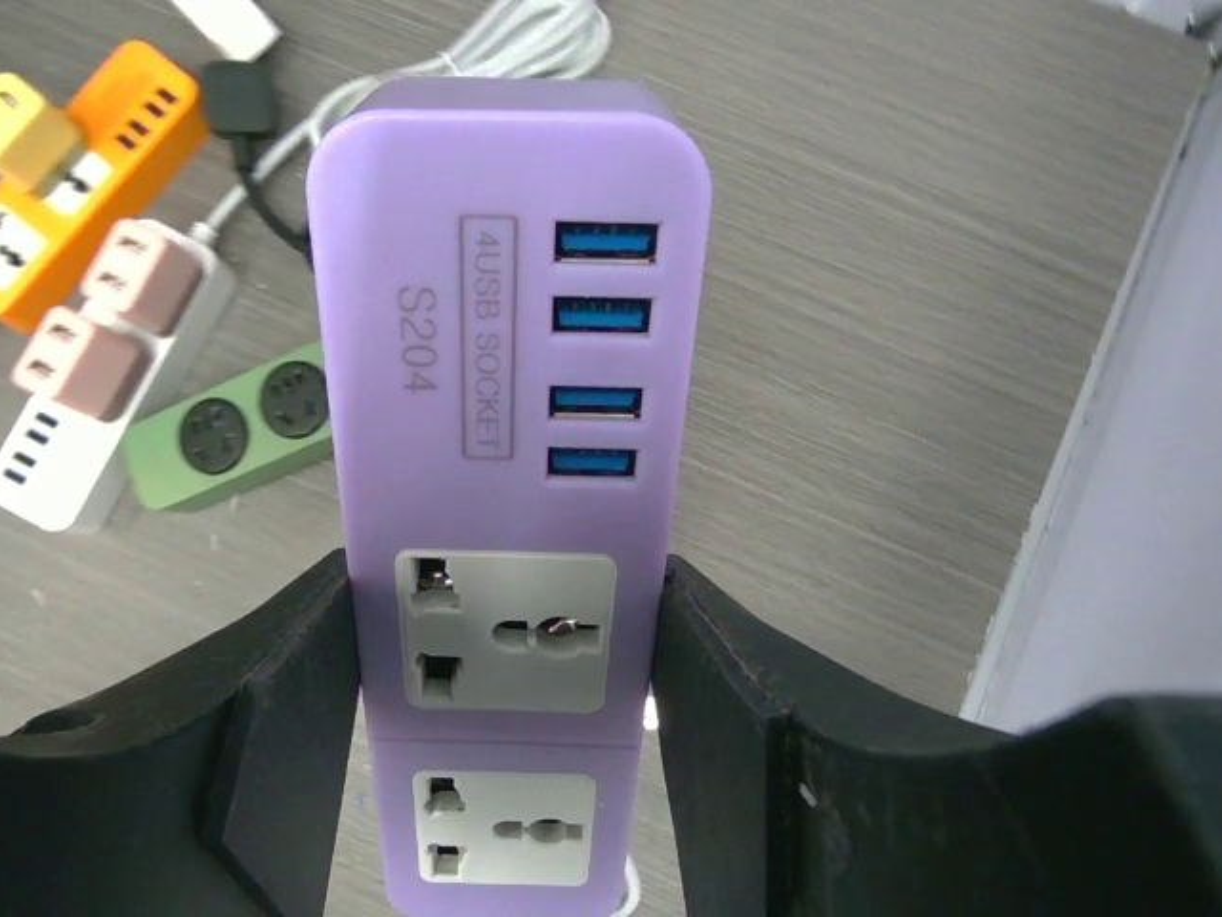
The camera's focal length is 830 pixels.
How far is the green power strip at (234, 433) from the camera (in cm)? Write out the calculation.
True span ≈ 5.1 cm
Edge pixels: (214, 386), (257, 484)
Span in pixels = √((257 − 214)² + (484 − 386)²) = 107 px
Depth = focal length × true span ÷ span in pixels = 830 × 5.1 ÷ 107 = 39.6 cm
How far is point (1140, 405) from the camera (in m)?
0.405
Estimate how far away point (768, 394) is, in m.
0.428
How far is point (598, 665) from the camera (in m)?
0.129
